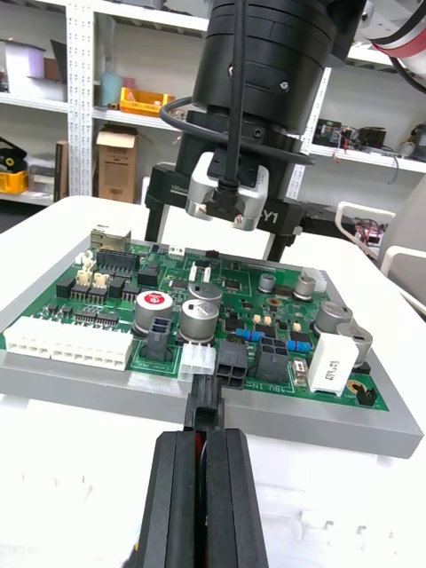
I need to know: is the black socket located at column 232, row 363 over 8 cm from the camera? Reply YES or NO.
YES.
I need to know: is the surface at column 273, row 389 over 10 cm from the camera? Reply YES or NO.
YES.
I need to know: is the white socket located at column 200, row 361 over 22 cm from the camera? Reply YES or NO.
NO.
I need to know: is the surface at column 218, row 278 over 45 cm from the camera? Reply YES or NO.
NO.
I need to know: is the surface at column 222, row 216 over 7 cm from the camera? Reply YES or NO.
YES.
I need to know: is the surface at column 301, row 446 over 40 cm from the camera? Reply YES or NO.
NO.
